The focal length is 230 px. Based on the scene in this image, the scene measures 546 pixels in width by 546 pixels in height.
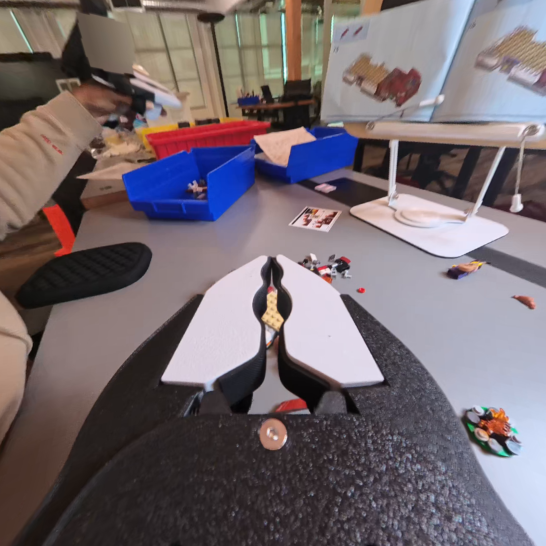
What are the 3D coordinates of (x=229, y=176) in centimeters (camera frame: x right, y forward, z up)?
(-10.0, 53.1, 22.4)

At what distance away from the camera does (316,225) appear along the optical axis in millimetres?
456

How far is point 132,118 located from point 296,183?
1.350 feet

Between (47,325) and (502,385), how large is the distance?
0.50m

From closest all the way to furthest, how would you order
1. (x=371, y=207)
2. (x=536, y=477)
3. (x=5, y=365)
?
(x=536, y=477) < (x=5, y=365) < (x=371, y=207)

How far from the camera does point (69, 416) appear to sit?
0.21 m

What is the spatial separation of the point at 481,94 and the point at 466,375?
1.042ft

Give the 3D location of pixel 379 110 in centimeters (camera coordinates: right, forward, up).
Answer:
(16.4, 35.4, 25.0)

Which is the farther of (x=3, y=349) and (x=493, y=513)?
(x=3, y=349)

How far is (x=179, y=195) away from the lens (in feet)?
2.17

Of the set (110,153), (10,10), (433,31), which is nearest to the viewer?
(433,31)

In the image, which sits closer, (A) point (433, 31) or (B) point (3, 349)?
(B) point (3, 349)

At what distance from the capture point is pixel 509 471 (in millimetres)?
156

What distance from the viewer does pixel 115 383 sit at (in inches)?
2.50

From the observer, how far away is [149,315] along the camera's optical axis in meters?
0.30

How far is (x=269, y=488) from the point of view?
0.139ft

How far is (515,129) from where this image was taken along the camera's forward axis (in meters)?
0.26

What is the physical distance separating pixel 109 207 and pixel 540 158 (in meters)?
4.67

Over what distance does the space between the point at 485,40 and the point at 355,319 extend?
0.40m

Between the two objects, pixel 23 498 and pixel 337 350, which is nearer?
pixel 337 350

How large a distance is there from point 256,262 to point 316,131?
0.90 meters

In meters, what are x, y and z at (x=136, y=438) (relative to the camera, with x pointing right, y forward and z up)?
(-0.031, 0.052, -0.037)

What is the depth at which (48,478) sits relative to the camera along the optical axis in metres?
0.17
